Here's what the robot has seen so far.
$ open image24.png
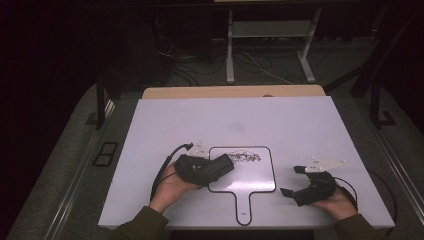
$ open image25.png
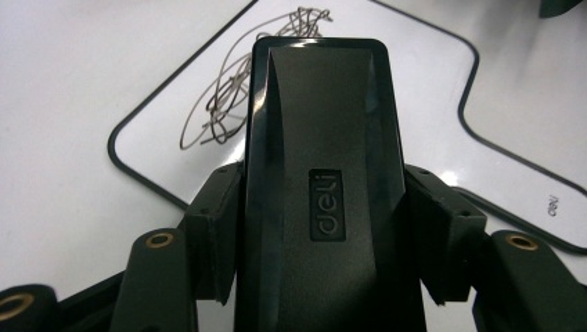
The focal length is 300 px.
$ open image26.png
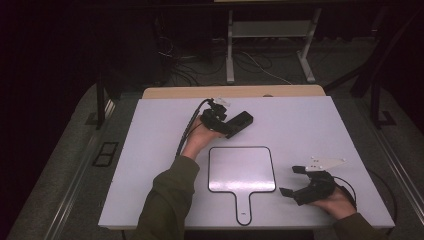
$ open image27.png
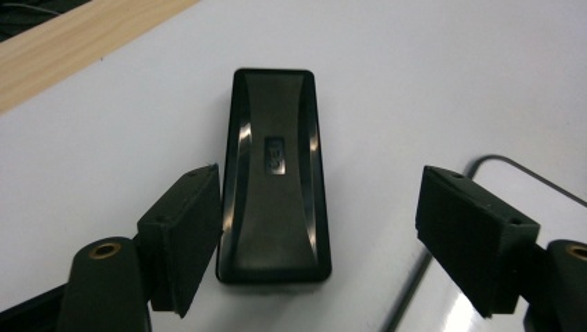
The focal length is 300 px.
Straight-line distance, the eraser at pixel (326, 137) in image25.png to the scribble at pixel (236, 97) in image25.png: 0.107 metres.
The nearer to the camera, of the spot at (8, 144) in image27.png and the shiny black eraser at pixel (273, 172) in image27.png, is the shiny black eraser at pixel (273, 172) in image27.png.
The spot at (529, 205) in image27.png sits 0.178 metres from the camera.
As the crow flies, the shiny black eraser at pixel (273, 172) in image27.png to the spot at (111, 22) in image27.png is 0.233 metres.
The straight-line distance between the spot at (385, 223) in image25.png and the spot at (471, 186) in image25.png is 0.114 metres.
